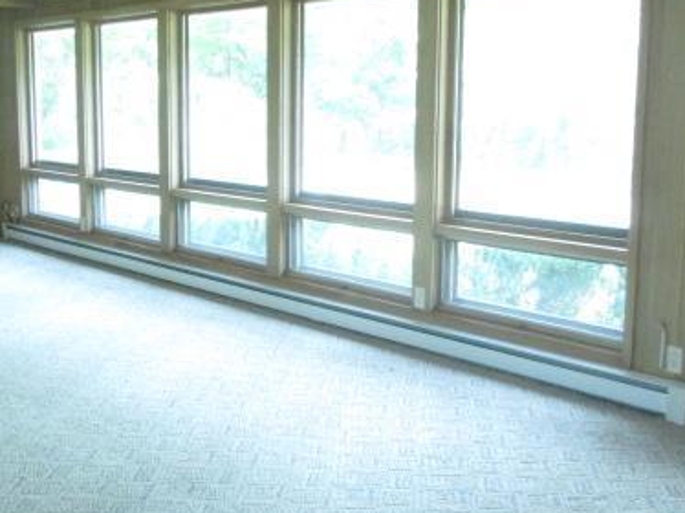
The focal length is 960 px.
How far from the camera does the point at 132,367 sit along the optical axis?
5086 mm

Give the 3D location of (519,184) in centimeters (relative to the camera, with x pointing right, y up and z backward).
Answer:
(94, 38, -509)

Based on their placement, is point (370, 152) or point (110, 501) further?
point (370, 152)

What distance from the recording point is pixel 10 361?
17.0ft

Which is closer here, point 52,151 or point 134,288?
point 134,288

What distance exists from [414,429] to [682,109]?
184 centimetres

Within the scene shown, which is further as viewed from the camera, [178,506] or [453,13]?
[453,13]

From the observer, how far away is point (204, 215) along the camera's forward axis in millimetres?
7366

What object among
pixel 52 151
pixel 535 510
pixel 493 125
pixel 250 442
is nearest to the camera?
pixel 535 510

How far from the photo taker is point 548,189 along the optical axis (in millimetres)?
4951

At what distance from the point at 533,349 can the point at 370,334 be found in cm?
118

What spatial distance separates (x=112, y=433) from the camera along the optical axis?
411 centimetres

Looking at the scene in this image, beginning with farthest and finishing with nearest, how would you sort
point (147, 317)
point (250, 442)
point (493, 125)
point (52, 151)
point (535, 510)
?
point (52, 151) → point (147, 317) → point (493, 125) → point (250, 442) → point (535, 510)

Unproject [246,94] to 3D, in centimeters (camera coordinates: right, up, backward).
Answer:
(-68, 115, -678)

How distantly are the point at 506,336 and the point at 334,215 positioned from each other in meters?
1.52

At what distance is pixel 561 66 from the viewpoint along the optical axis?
15.9 ft

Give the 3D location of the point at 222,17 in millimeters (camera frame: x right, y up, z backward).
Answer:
(-864, 1722, -6908)

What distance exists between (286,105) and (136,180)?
2.12 meters

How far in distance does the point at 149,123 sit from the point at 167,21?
36.5 inches

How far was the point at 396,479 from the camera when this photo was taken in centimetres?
364

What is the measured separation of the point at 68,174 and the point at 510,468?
6.07 meters

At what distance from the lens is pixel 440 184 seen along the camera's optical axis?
5416mm

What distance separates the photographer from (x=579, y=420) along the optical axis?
4.32m
